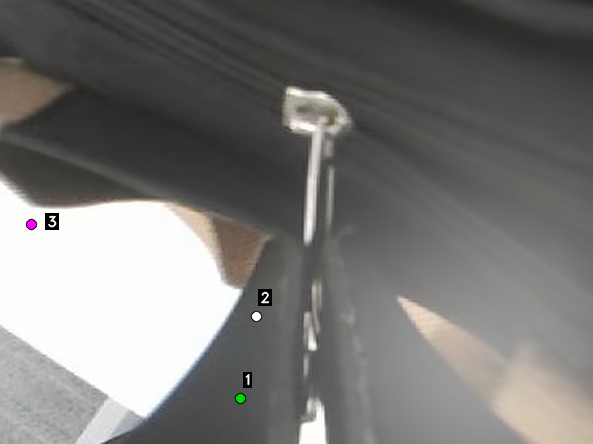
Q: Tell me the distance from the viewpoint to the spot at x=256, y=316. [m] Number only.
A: 0.095
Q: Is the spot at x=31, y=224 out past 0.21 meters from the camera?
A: Yes
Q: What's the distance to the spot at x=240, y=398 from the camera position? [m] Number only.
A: 0.080
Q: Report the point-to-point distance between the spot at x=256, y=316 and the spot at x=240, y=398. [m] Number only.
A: 0.016
